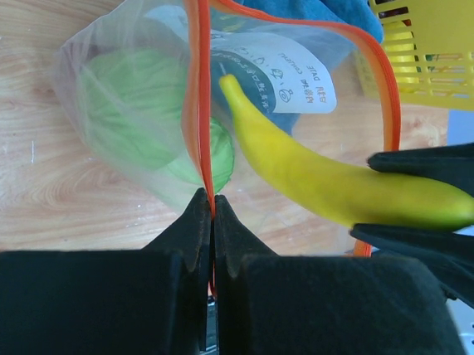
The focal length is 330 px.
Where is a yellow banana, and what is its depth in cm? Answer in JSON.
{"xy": [349, 195], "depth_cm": 17.2}
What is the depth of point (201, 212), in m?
0.113
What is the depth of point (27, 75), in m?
0.306
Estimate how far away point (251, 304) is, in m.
0.032
